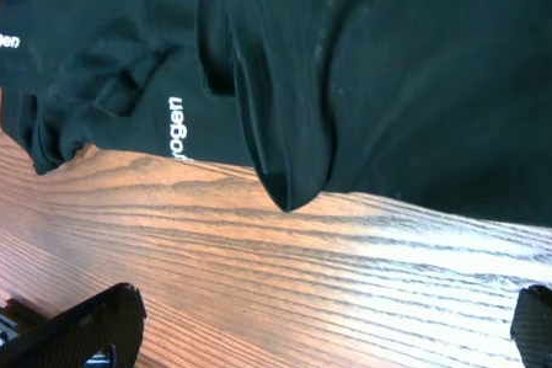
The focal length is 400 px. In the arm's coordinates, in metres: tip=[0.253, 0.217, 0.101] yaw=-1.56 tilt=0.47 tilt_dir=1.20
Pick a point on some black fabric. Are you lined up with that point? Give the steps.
Black fabric: pixel (461, 76)
Going straight down, the gripper lands at: (427, 180)
Gap right in the picture ~ 0.013 m
Gap up in the picture ~ 0.048 m
Picture right, in the arm's axes = (cos(yaw), sin(yaw)) = (cos(-1.56), sin(-1.56)) = (0.011, -1.000)
Picture up, in the arm's axes = (-sin(yaw), cos(yaw)) = (1.000, 0.011)
Move = gap right * picture right + gap up * picture up = 0.013 * (0.011, -1.000) + 0.048 * (1.000, 0.011) = (0.048, -0.012) m
Target = tip + move = (0.253, 0.217) + (0.048, -0.012) = (0.301, 0.205) m
Distance to move = sqrt(0.048**2 + (-0.012)**2) = 0.049 m
Lined up (within 0.02 m)? 0.049 >= 0.02, so no
